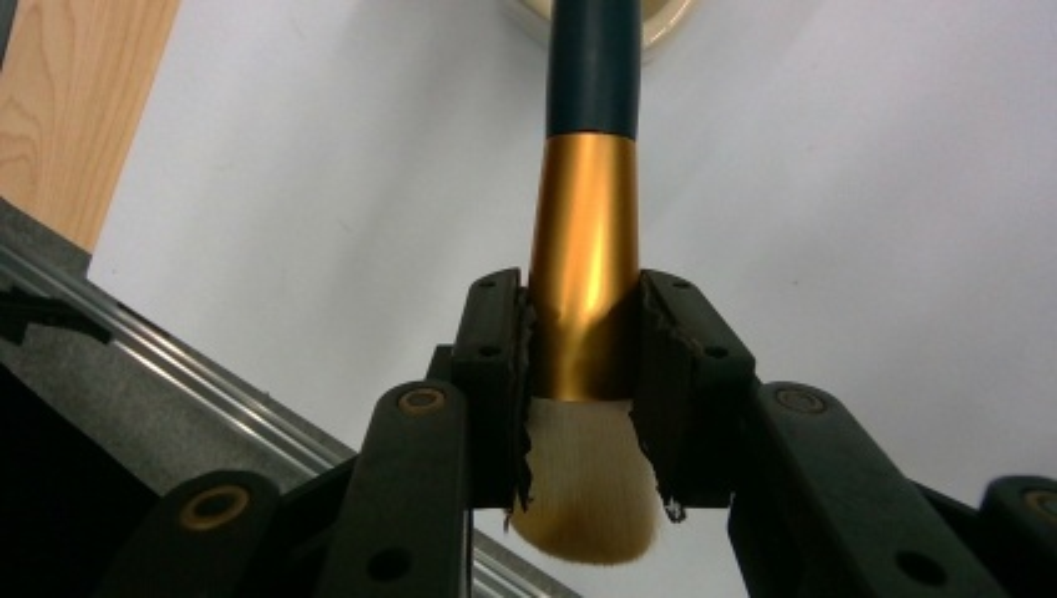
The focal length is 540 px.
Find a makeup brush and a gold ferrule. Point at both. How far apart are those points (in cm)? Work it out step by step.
Makeup brush: pixel (589, 517), depth ~ 9.3 cm
Gold ferrule: pixel (584, 242), depth ~ 9.8 cm
Gap in the image plane ~ 4.8 cm
Depth gap = 9.8 - 9.3 = 0.5 cm
Straight-line distance = sqrt(gap in the image plane**2 + depth gap**2) = sqrt(4.8**2 + 0.5**2) = 4.8 cm
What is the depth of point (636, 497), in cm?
9.5
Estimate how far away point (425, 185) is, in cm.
27.1
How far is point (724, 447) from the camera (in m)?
0.08
